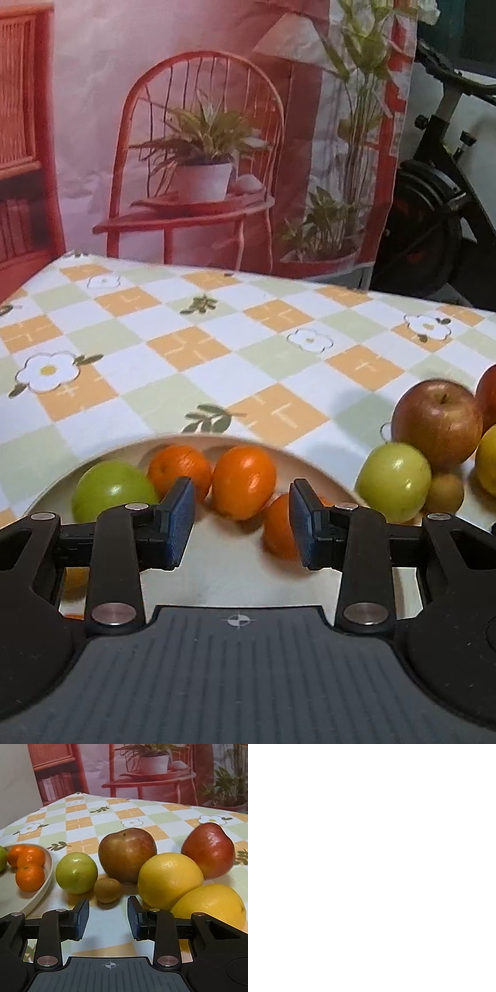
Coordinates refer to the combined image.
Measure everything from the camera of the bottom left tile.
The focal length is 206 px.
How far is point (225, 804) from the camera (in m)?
0.977
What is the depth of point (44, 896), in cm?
24.1
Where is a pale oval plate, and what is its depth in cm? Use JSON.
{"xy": [41, 894], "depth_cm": 21.3}
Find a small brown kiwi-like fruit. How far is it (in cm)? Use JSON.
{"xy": [108, 890], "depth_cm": 20.7}
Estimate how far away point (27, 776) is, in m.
1.057
